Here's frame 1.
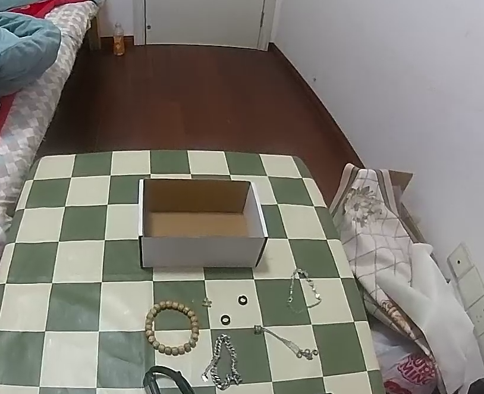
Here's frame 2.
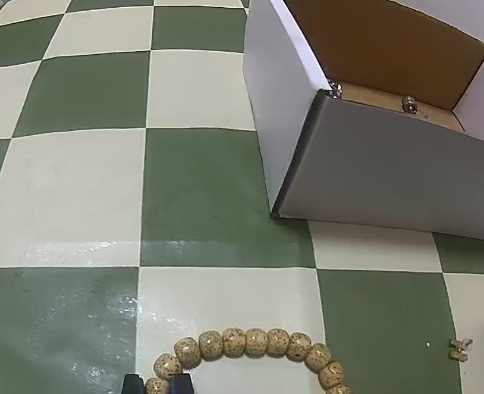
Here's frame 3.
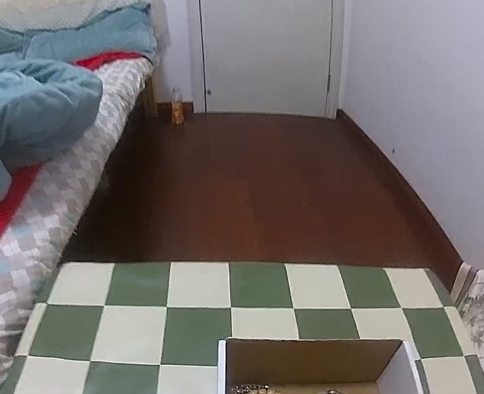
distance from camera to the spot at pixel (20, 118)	46.3 cm
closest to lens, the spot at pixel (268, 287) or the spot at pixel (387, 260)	the spot at pixel (268, 287)
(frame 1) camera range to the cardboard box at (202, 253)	51.3 cm
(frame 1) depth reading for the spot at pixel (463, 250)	94.3 cm
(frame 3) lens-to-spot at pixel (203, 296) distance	42.2 cm
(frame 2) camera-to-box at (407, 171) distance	13.9 cm
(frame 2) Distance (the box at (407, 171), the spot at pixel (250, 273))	7.8 cm
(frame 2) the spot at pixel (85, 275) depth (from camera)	13.4 cm
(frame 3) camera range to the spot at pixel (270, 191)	153.6 cm
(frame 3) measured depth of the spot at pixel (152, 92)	216.3 cm
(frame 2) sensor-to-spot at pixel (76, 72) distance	21.0 cm
